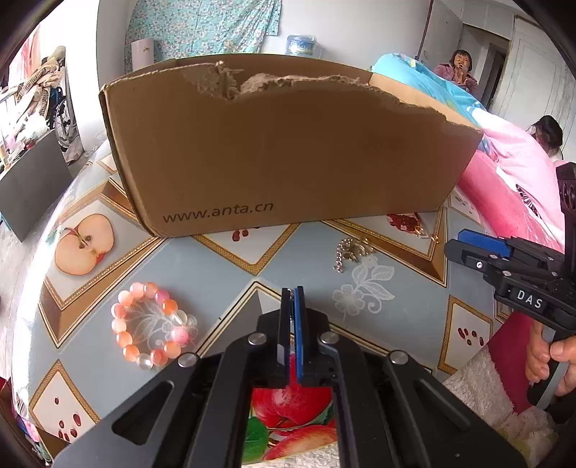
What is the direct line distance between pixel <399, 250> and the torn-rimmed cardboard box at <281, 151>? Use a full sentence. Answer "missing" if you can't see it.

The straight-line distance between pixel <399, 250> and the torn-rimmed cardboard box at <281, 151> is 4.9 inches.

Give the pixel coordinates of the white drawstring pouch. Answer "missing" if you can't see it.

missing

